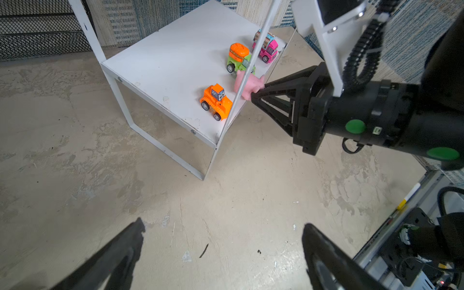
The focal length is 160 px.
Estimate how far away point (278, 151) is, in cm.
42.4
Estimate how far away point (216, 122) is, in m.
0.23
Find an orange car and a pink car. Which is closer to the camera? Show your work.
Orange car: pixel (215, 102), depth ≈ 21.4 cm
Pink car: pixel (268, 53), depth ≈ 29.6 cm
Compare the depths: 21.4 < 29.6
Closer: orange car
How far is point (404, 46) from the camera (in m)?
0.51
